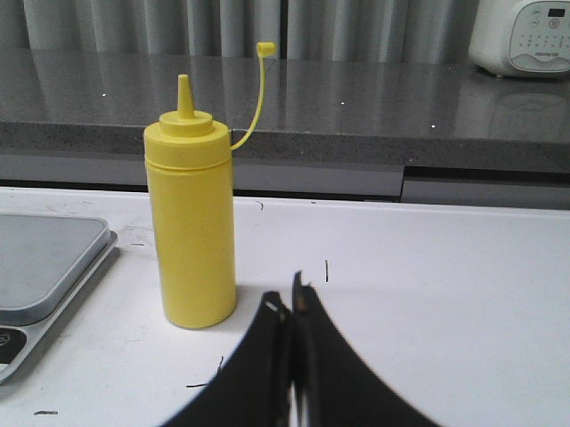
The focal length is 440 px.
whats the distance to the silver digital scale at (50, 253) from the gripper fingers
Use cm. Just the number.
35.4
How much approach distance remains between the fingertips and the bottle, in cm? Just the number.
19.6
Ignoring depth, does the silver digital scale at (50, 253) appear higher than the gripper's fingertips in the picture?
yes
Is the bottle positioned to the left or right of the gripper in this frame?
left
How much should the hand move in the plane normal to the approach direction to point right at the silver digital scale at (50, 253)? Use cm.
left 21.5, then down 11.2
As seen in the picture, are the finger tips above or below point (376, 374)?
above
